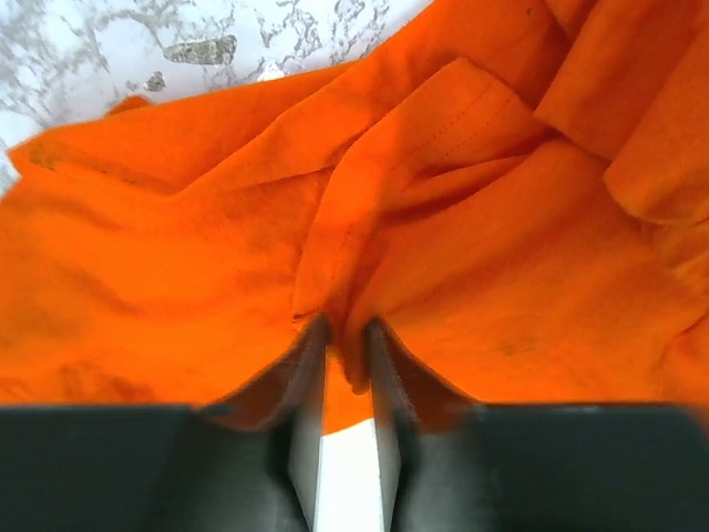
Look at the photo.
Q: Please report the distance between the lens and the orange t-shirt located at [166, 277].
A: Its depth is about 15.7 cm.
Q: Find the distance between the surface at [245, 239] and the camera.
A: Close to 14.8 cm.
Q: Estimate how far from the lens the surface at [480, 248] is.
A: It's about 13.5 cm away.
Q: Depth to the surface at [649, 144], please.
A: Around 9.9 cm.
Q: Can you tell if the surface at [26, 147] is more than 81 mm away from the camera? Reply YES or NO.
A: YES
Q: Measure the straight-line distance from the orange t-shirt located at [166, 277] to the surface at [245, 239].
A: 3.5 cm or so.
